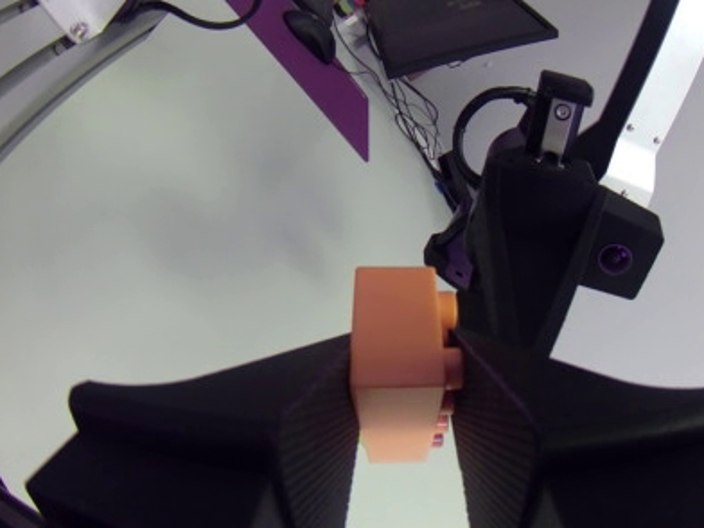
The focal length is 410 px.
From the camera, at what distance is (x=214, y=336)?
24.7 cm

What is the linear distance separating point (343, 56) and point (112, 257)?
0.71 meters

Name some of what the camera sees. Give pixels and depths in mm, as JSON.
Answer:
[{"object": "orange brick", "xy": [399, 360], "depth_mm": 102}]

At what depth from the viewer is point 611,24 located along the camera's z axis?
126.3cm

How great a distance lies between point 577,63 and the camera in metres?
1.26

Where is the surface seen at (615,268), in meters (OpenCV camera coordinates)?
(0.131, 0.004, 0.175)

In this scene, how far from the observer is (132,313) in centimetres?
20.2

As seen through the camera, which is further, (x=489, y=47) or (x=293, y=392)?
(x=489, y=47)

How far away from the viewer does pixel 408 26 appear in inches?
31.38

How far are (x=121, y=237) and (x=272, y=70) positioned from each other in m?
0.34

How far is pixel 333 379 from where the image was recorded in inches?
3.31

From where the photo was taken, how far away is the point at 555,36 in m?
0.65

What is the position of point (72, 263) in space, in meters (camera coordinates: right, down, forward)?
(-0.148, 0.003, 0.179)

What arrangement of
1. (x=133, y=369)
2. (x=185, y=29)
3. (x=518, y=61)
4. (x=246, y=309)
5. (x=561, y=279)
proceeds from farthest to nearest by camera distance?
1. (x=518, y=61)
2. (x=185, y=29)
3. (x=246, y=309)
4. (x=133, y=369)
5. (x=561, y=279)

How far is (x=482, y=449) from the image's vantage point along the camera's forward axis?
7.8 centimetres

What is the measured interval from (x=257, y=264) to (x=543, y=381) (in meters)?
0.27

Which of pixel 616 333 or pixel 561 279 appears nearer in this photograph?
pixel 561 279

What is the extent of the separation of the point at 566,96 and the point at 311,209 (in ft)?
1.03
